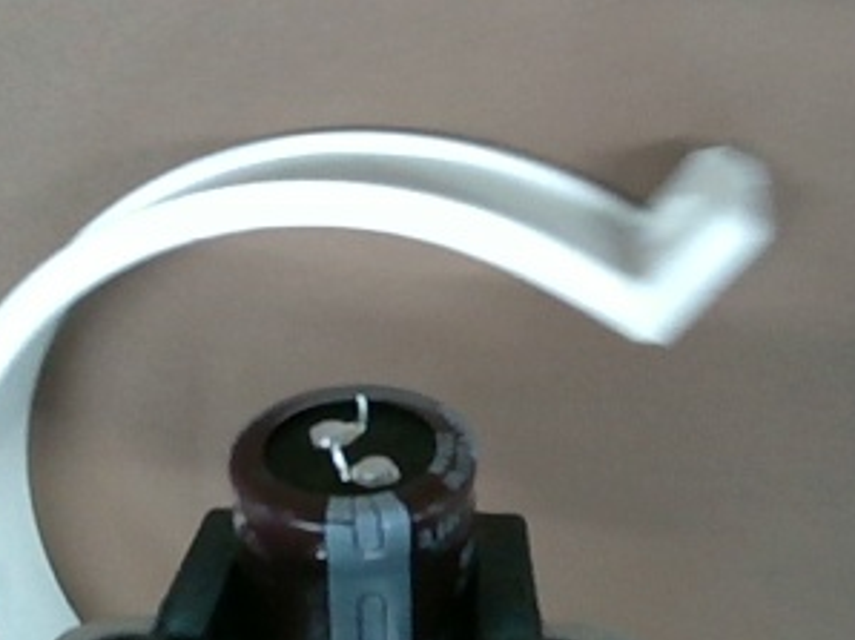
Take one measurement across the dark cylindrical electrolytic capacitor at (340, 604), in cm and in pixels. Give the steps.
Physical size ≈ 2.5 cm
Opposite edges: (256, 604), (469, 604)
Size in the image = 469 - 256 = 213 px
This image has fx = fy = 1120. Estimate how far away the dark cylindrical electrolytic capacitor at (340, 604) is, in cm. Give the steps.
Depth = focal length · physical size / size in the image = 1120 · 2.5 / 213 = 13.1 cm
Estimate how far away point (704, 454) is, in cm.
20.2
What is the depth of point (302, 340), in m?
0.20
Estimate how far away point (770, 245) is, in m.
0.19
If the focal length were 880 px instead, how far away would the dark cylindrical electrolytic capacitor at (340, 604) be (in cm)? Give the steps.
Depth = focal length · physical size / size in the image = 880 · 2.5 / 213 = 10.3 cm
